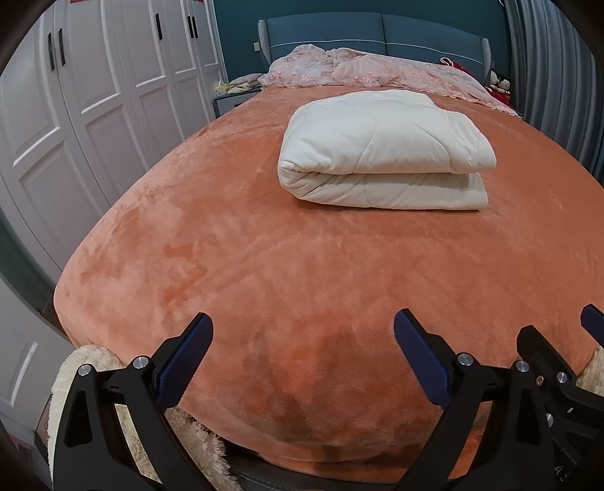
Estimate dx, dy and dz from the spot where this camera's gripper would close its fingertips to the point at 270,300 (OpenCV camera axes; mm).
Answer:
(-25, 10, 52)

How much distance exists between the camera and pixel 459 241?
0.664 ft

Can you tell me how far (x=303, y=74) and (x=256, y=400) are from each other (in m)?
1.47

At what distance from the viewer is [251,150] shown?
0.41m

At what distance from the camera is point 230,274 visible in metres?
0.20

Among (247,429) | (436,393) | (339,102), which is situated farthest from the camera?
(339,102)

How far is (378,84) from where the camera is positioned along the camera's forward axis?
1.01m

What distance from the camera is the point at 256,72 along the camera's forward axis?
1.51 meters

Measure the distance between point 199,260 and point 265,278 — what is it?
0.254 feet

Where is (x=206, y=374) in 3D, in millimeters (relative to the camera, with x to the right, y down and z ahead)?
(-70, 95, 140)

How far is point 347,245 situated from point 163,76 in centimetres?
150.0

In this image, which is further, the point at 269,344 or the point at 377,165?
the point at 377,165

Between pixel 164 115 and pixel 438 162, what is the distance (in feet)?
4.71

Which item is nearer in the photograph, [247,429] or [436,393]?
[436,393]

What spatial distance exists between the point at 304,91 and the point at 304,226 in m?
1.00

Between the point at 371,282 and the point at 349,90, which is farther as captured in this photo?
the point at 349,90

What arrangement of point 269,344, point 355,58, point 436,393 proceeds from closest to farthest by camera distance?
point 436,393 < point 269,344 < point 355,58

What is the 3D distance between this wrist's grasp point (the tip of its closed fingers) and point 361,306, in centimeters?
6.2

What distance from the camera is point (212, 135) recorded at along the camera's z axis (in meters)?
0.54

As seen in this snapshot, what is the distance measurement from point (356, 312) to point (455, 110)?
0.97 metres

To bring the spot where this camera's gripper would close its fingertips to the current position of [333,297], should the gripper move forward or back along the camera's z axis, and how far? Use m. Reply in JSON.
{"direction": "forward", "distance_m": 0.048}

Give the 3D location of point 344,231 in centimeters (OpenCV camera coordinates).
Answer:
(4.2, -1.4, 23.1)

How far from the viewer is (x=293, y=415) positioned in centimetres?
11.9

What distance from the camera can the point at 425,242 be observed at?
0.21 metres

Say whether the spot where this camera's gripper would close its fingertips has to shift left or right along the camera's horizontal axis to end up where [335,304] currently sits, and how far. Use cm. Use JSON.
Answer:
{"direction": "right", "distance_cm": 2.5}

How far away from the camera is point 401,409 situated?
0.366 feet

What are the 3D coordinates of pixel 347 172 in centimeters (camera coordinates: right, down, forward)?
(4.5, -7.3, 22.3)
